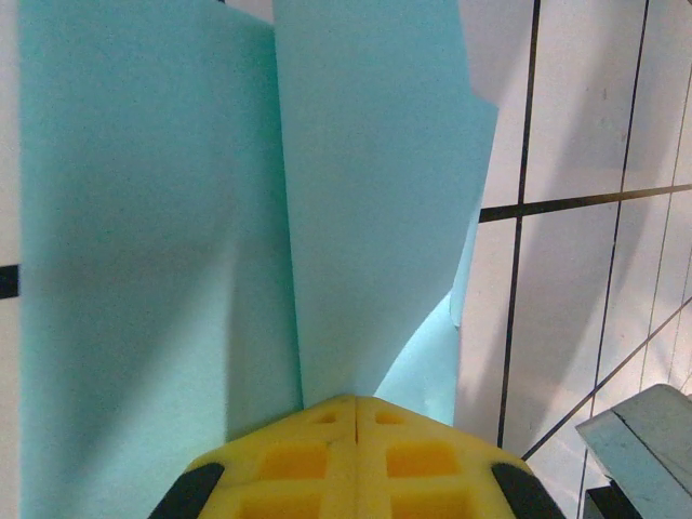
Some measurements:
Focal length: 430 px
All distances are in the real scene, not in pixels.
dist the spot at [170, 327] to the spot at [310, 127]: 4.1cm
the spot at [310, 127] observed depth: 7.6cm
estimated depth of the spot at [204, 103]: 6.3cm
